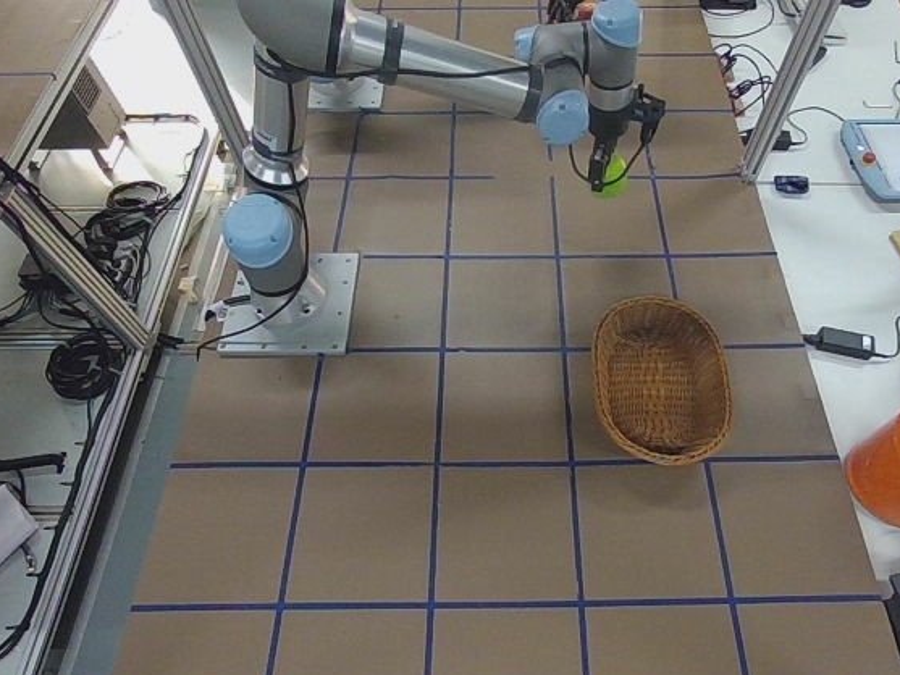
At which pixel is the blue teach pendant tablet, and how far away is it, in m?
(895, 162), 1.520 m
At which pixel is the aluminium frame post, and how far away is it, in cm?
(813, 34), 109.8 cm
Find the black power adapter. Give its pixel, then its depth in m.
(834, 341), 1.254 m
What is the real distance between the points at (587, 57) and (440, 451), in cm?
68.4
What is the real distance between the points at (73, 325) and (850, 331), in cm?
228.6
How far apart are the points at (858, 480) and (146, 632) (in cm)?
122.3
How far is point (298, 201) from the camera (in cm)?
109.7
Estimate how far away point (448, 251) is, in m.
1.310
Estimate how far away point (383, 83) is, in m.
0.777
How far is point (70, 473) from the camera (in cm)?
176.3
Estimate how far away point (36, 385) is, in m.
1.887
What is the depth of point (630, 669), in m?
0.898
